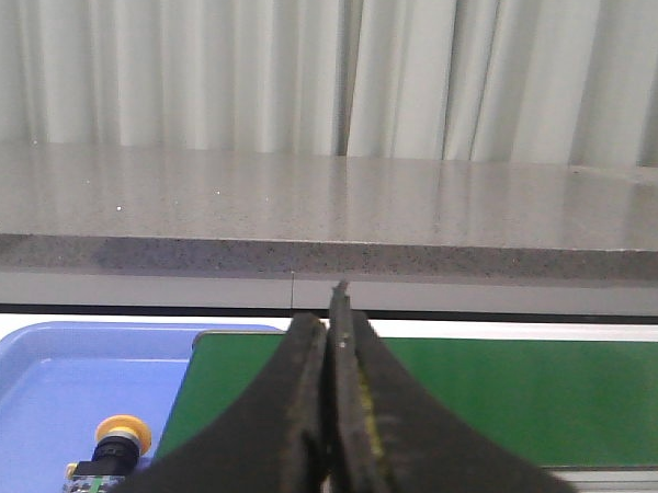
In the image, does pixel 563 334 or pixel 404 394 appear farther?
pixel 563 334

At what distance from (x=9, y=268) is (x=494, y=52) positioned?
3.201 feet

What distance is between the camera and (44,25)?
101.2 cm

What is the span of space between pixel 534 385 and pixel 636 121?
1.054m

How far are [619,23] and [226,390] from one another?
1173 mm

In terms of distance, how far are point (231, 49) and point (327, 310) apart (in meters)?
0.698

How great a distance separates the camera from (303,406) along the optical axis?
76mm

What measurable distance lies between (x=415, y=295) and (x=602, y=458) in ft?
1.001

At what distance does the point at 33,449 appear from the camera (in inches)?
15.49

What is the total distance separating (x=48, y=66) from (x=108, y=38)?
0.123m

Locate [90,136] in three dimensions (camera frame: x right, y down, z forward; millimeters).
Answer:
(-491, -227, 1113)

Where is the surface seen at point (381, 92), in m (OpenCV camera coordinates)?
(0.112, -0.332, 1.154)

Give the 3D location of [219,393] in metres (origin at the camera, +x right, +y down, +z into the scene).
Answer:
(-0.071, 0.096, 0.356)

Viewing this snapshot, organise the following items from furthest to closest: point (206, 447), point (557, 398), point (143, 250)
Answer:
point (143, 250)
point (557, 398)
point (206, 447)

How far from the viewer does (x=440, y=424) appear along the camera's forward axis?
0.232 feet

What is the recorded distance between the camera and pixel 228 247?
575 mm

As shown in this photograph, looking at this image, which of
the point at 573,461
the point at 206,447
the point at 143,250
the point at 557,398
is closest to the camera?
the point at 206,447

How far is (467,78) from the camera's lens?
1.142 metres

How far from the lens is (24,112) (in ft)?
3.561

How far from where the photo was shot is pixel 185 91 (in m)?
1.108

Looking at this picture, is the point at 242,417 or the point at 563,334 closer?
the point at 242,417

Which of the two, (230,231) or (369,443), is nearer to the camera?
(369,443)

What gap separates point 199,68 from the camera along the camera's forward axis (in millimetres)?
1085
